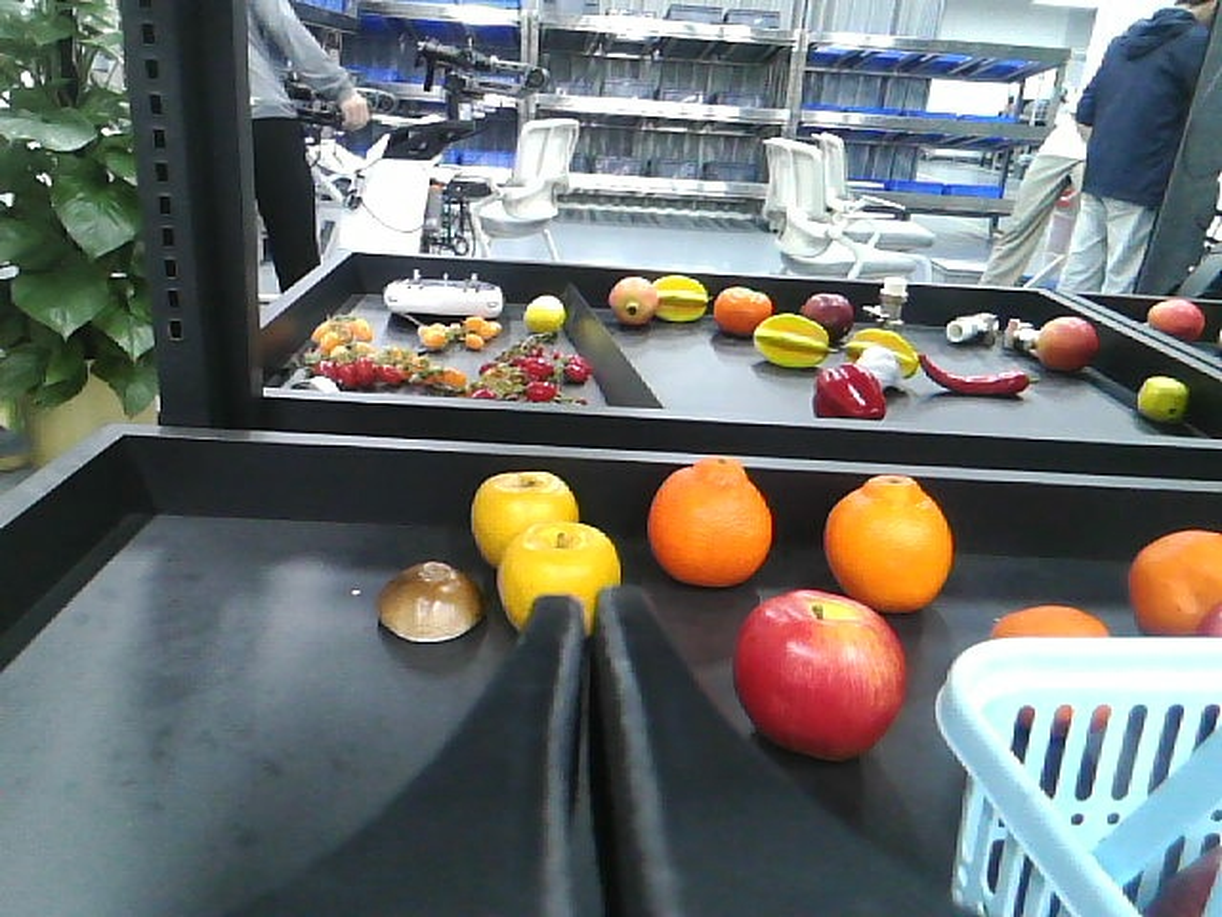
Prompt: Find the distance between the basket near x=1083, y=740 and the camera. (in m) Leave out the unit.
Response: 0.390

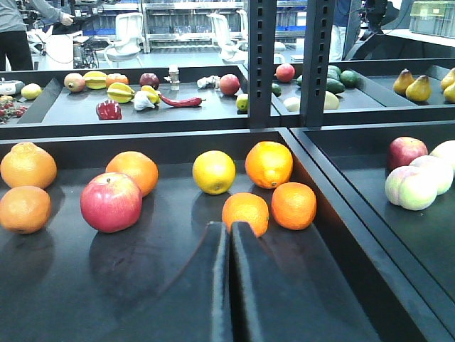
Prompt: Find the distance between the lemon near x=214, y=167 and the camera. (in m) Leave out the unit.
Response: 0.644

